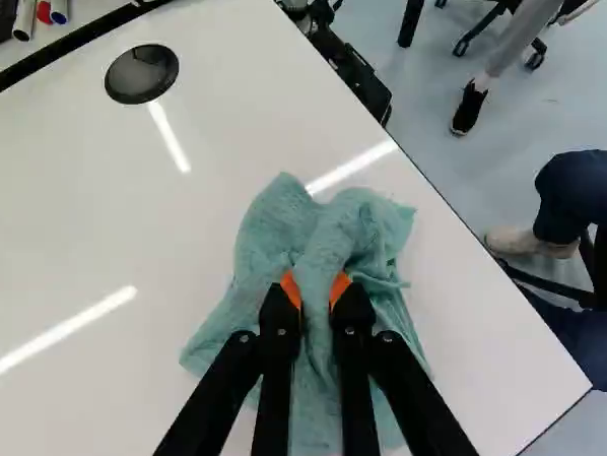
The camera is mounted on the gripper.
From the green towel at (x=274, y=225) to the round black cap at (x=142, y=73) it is 269 millimetres.
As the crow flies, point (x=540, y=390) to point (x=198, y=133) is 389 millimetres.
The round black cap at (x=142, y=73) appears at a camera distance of 293 millimetres.
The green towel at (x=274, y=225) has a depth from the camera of 181 millimetres.
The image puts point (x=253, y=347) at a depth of 122 millimetres.
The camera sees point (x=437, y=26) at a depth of 1348 millimetres.
